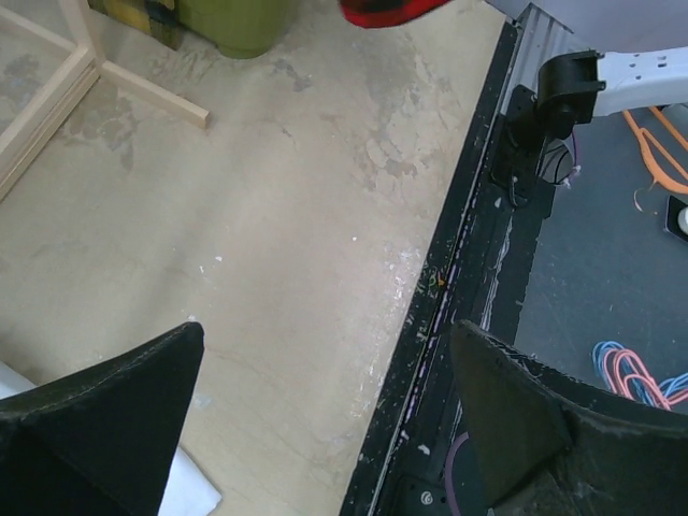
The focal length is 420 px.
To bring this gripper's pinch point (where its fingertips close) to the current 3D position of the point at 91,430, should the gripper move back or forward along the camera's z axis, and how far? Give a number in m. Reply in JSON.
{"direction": "back", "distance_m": 0.066}

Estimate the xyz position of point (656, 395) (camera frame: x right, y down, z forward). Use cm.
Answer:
(41.1, 17.8, 55.3)

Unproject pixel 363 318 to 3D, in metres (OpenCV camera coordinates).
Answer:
(0.017, 0.068, 0.501)

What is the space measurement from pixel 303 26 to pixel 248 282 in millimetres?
381

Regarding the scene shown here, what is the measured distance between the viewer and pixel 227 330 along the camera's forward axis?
17.70 inches

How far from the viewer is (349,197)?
1.770ft

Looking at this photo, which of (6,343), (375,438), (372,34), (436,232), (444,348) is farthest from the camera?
(372,34)

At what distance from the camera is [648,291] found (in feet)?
2.106

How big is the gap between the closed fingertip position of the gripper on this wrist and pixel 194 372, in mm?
46

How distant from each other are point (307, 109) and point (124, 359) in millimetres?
506

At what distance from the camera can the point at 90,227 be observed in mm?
436

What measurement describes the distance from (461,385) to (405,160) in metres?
0.483

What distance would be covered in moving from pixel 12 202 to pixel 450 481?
55.4 centimetres

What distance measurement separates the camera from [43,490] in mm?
70

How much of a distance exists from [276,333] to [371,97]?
357mm

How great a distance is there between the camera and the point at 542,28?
746mm

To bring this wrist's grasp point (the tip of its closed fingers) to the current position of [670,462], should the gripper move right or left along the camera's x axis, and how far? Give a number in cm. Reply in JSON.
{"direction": "right", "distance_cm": 4.7}

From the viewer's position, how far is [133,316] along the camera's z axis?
0.425 meters

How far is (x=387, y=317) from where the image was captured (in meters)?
0.511

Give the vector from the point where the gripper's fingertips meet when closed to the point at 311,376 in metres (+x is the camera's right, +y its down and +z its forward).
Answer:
(-0.034, 0.103, 0.315)

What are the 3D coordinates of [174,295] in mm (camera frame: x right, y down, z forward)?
(-186, 35, 443)

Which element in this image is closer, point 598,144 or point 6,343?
point 6,343

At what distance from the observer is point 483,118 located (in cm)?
64.8

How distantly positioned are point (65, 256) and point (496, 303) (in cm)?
50.6

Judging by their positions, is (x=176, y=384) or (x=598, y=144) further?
(x=598, y=144)

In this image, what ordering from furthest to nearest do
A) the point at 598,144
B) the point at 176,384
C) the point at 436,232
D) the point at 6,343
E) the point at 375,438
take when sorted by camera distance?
the point at 598,144 > the point at 436,232 > the point at 375,438 > the point at 6,343 > the point at 176,384

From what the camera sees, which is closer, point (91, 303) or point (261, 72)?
point (91, 303)
